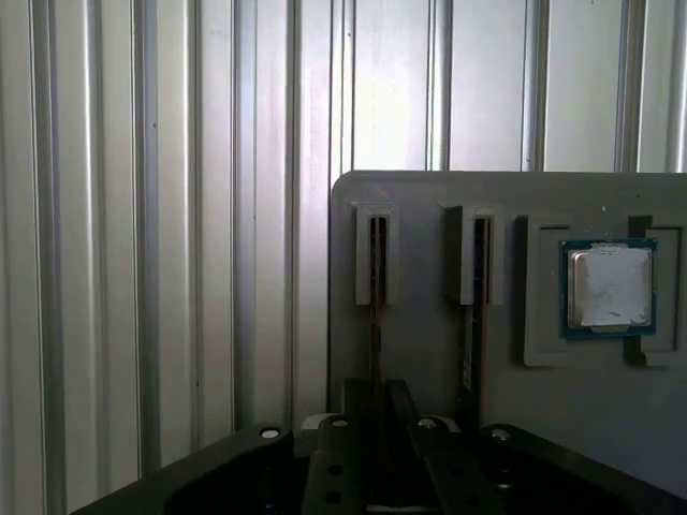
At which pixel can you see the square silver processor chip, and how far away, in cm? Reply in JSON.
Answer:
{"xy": [609, 285], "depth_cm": 15.6}

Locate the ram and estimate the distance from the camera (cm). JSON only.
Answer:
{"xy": [376, 311], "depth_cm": 16.3}

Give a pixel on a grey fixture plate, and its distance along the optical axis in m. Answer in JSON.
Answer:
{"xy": [419, 354], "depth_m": 0.169}

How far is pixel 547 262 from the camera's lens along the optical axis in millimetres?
158

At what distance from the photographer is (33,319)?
0.564 ft

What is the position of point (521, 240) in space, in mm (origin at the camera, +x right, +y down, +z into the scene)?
(67, -8, 160)

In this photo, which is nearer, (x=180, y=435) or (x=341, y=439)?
(x=341, y=439)

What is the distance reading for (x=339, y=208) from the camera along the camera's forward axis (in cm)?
16.6

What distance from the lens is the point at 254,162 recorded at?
0.169 metres

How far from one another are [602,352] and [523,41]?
129 mm

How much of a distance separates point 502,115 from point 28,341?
0.703ft

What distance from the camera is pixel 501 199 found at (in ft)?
0.541

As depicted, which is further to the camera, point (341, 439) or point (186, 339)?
point (186, 339)

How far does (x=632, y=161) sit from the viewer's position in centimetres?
17.1

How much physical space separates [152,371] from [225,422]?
3.7 cm

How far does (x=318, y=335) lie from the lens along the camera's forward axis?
0.566ft

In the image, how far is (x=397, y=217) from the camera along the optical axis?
0.152 m

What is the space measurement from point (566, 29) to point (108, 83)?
18.4 centimetres

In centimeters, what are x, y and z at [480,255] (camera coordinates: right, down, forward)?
(4.8, -0.2, 14.8)
